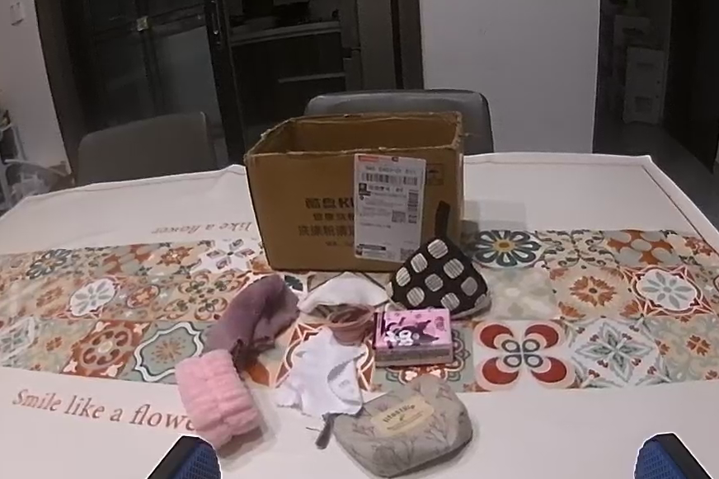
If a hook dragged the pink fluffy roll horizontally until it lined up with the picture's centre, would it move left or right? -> right
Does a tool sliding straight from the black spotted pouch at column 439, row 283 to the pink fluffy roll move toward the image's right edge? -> no
